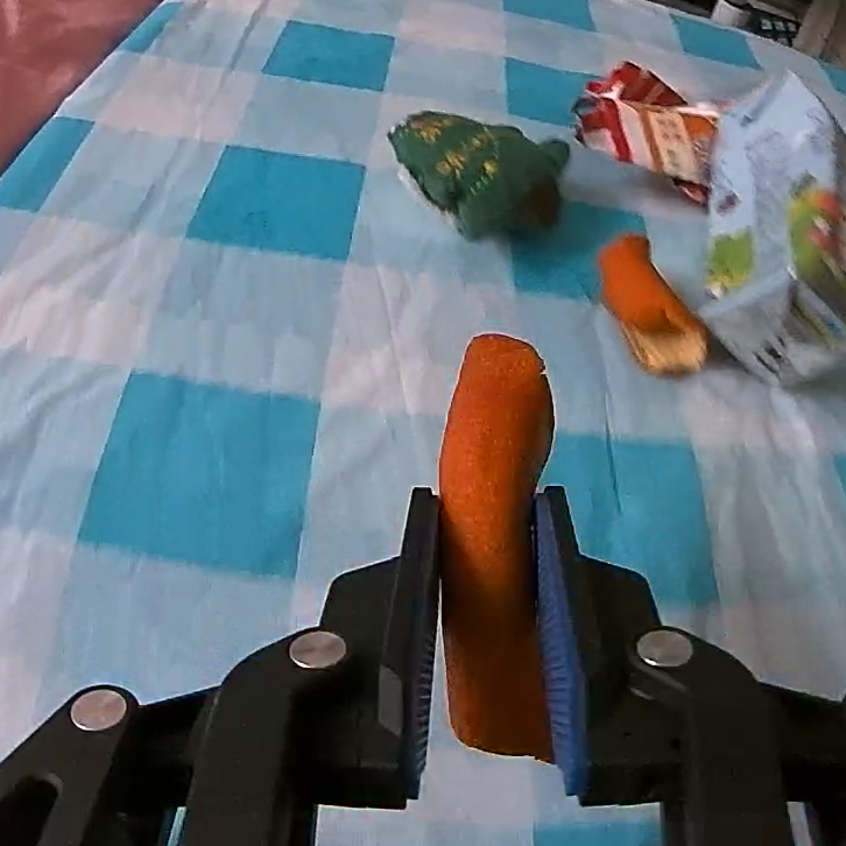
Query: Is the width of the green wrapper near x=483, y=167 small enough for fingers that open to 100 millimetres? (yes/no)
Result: yes
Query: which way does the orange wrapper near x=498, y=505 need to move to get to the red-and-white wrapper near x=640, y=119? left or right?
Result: right
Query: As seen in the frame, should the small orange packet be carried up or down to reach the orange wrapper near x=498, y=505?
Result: down
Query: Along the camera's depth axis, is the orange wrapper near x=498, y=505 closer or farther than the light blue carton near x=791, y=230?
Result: closer
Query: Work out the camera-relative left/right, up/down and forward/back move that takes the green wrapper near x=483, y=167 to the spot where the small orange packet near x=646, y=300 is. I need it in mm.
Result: 53 to the right, then 46 down, then 12 back
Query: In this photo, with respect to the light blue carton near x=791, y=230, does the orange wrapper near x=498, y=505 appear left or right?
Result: left
